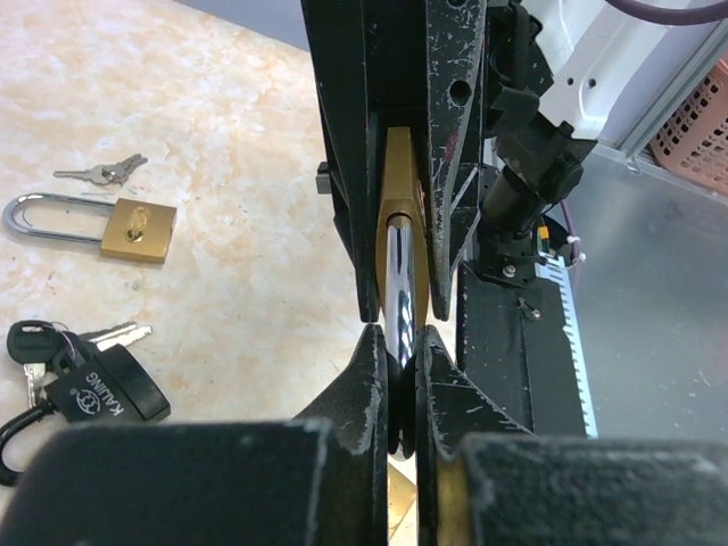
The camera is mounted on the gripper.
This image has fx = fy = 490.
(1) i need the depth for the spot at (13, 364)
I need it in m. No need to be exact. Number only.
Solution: 0.33
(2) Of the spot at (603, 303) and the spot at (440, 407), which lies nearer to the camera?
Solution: spot at (440, 407)
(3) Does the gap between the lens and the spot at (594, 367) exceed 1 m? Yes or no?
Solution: No.
